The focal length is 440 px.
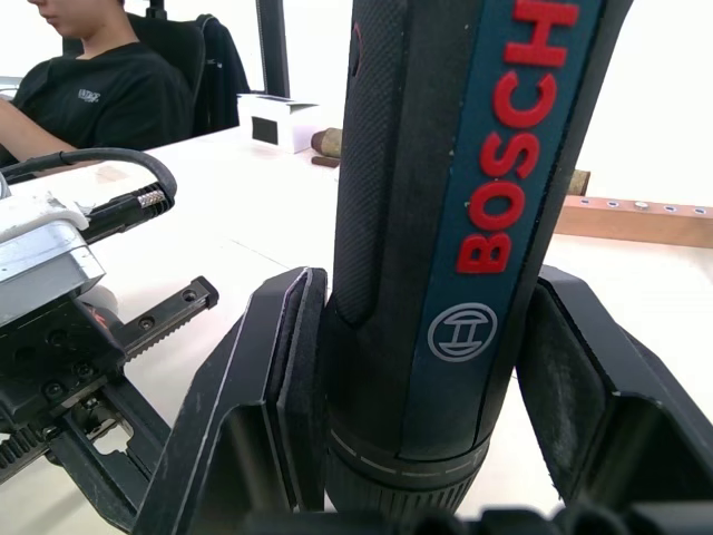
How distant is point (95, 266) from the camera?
12.4cm

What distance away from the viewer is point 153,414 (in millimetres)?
151

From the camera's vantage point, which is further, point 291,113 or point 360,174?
point 291,113

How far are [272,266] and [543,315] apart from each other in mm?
310

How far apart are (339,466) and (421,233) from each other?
5.8 centimetres

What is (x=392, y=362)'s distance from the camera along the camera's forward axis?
0.073m

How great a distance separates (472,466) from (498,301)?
4.2 cm

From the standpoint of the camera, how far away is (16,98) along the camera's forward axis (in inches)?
34.62

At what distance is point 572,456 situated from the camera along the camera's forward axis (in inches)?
2.54

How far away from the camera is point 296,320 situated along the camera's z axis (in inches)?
2.87

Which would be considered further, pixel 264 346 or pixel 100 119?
pixel 100 119

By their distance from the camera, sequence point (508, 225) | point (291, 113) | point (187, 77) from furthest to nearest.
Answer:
1. point (187, 77)
2. point (291, 113)
3. point (508, 225)

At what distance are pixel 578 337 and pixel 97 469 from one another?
0.142 metres

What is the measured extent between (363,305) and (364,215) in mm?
15

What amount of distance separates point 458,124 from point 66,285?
4.54 inches

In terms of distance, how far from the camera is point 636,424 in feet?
0.190

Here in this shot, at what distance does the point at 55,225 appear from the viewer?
11.6 centimetres

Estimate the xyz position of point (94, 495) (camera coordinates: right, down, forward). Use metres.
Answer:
(-0.079, 0.070, 0.130)

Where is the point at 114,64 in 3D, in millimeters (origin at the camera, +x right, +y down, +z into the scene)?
(-484, -396, 868)

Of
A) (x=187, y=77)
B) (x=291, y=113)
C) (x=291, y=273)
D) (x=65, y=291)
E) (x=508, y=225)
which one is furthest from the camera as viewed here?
(x=187, y=77)

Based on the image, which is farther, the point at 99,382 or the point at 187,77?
the point at 187,77

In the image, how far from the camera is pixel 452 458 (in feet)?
0.276

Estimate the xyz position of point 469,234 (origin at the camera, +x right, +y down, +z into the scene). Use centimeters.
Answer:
(1.6, -0.4, 6.2)
